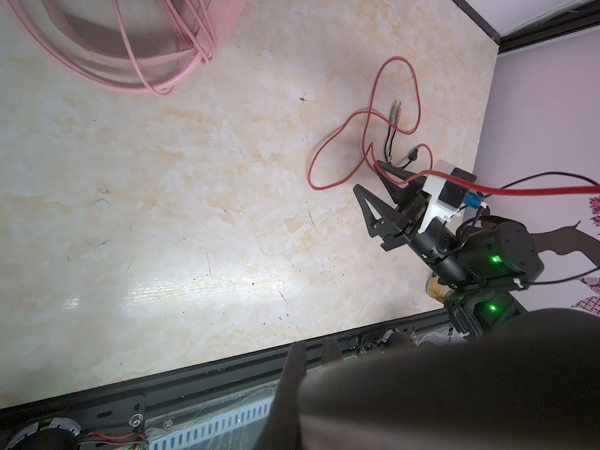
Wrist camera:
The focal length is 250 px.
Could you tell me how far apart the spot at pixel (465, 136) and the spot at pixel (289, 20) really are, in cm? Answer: The real-world distance between the spot at pixel (465, 136) and the spot at pixel (289, 20) is approximately 53.7 cm.
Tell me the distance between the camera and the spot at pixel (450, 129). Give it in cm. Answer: The camera sees the spot at pixel (450, 129) at a depth of 60.2 cm.
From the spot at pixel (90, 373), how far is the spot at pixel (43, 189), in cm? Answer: Taking depth into account, the spot at pixel (90, 373) and the spot at pixel (43, 189) are 22.1 cm apart.
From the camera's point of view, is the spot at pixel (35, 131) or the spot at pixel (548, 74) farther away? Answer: Comparing how far the spot at pixel (548, 74) and the spot at pixel (35, 131) are from the camera, the farther is the spot at pixel (548, 74).
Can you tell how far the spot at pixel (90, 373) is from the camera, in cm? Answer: From where the picture was taken, the spot at pixel (90, 373) is about 34.3 cm away.
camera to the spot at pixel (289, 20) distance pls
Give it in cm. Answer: The distance between the lens and the spot at pixel (289, 20) is 36.7 cm.
